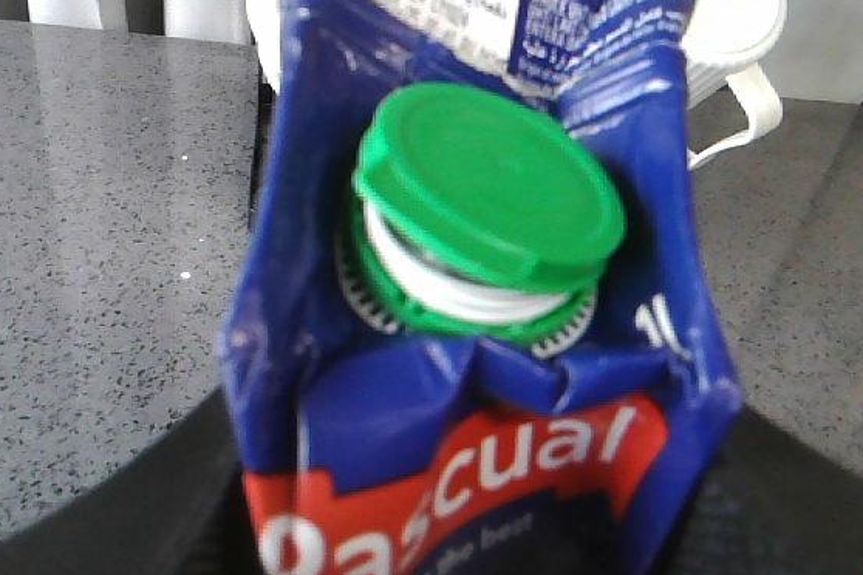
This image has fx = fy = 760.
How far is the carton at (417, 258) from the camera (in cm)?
7.4
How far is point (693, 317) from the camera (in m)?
0.076
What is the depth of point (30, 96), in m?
0.419
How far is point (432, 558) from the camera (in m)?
0.078
